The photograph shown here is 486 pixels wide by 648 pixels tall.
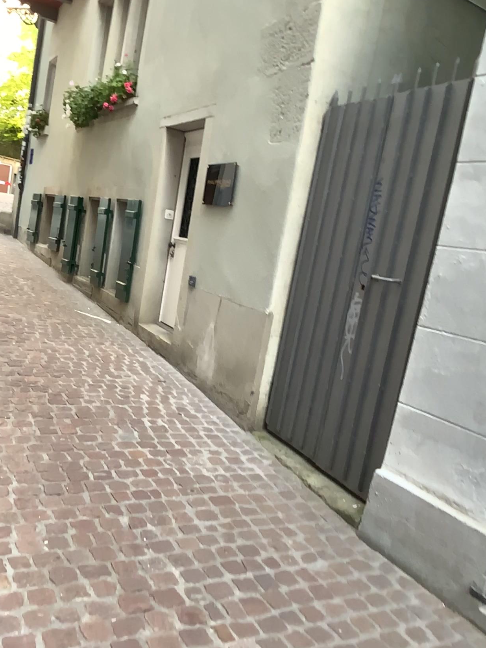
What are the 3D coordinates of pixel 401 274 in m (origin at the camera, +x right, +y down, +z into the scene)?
(0.77, -0.24, 3.02)

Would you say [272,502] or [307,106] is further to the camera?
[307,106]

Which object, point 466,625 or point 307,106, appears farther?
point 307,106

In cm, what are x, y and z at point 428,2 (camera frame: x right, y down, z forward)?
(119, -207, 400)

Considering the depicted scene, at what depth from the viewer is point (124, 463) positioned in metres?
3.14

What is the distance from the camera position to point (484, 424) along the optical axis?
7.97 ft

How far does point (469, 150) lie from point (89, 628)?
2262 millimetres

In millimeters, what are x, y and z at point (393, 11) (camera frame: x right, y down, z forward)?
(934, -1941, 3864)

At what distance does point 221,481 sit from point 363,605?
1.02 meters

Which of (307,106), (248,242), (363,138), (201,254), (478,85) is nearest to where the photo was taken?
(478,85)

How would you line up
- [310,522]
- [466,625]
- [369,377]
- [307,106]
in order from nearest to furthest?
[466,625], [310,522], [369,377], [307,106]

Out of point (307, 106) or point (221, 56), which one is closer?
point (307, 106)

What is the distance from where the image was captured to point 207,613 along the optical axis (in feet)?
6.98

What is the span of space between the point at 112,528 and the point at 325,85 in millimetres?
2739

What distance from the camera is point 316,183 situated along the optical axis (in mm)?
3767

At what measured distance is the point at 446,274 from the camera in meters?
2.63

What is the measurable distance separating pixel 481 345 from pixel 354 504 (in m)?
1.09

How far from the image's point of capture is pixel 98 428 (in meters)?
3.53

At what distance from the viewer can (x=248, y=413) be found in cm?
395

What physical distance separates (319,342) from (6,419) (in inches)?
70.0

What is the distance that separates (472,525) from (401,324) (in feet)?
3.16

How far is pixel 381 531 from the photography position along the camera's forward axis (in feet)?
9.05

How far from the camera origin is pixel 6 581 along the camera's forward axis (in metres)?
2.08
